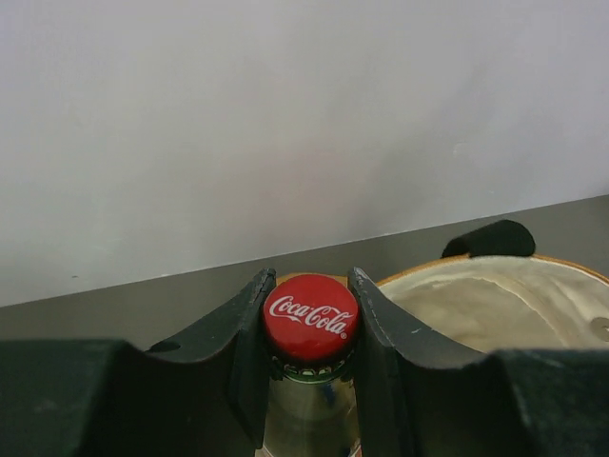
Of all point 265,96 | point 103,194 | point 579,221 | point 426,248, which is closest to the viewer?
point 265,96

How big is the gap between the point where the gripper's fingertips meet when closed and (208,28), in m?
0.173

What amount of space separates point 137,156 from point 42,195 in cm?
8.9

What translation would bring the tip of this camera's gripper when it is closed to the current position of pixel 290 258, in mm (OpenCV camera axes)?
(-26, 20, 348)

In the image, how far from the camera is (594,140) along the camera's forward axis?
0.464 metres

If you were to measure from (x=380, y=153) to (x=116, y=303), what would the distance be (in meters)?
0.349

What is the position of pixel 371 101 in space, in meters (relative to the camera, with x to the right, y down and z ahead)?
(0.052, -0.107, 0.312)

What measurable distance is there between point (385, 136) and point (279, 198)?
125mm

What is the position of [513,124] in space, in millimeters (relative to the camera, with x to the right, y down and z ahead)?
(217, -112, 392)

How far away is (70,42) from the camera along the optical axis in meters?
0.211

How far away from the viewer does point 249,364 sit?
0.089m

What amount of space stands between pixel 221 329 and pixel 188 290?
397 millimetres

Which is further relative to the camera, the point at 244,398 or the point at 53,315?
the point at 53,315

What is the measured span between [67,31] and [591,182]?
0.679 meters

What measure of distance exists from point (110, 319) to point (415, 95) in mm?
406

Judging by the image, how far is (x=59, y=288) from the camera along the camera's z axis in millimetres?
427

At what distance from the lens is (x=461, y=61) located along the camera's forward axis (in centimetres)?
30.0

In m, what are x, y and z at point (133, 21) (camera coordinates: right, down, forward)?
(-0.101, -0.119, 0.211)

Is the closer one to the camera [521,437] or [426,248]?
[521,437]

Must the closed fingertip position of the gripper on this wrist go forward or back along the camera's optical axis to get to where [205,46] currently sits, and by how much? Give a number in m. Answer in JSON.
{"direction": "forward", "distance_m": 0.085}

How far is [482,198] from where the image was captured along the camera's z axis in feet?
1.707

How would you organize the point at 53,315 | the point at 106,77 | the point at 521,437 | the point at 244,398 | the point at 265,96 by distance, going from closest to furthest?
the point at 521,437
the point at 244,398
the point at 106,77
the point at 265,96
the point at 53,315

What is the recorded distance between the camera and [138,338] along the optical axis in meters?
0.422

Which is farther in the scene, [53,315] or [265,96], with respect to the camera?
[53,315]

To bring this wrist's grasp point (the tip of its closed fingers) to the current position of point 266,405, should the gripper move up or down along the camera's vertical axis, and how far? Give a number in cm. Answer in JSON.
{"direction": "down", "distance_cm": 3.7}

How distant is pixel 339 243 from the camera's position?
516 millimetres

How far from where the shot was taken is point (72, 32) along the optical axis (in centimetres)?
20.8
